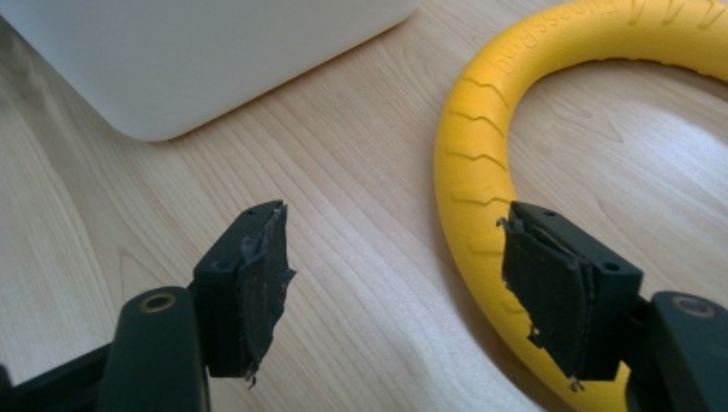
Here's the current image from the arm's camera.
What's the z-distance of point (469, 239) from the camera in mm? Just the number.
175
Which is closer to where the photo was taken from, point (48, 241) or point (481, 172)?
point (481, 172)
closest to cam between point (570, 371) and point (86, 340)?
point (570, 371)
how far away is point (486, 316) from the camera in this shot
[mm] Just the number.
175
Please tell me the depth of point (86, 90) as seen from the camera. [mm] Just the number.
196
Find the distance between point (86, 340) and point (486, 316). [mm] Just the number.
202
